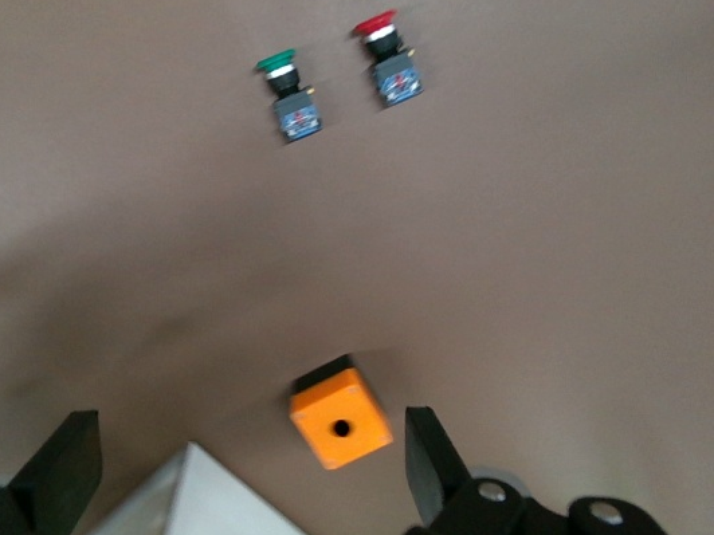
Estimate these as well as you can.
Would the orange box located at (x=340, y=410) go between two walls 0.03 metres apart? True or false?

false

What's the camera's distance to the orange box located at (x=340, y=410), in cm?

approximately 52.0 centimetres

